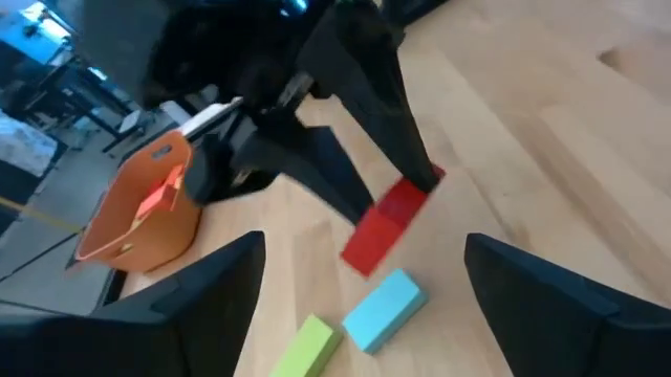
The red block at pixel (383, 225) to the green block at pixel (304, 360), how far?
~6.8 inches
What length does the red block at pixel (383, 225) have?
~1.7 inches
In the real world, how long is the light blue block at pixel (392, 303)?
~2.4 inches
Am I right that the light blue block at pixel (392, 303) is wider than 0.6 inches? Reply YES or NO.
YES
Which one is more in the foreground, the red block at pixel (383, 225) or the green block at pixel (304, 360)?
the red block
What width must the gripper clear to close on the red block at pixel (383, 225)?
~0.7 inches
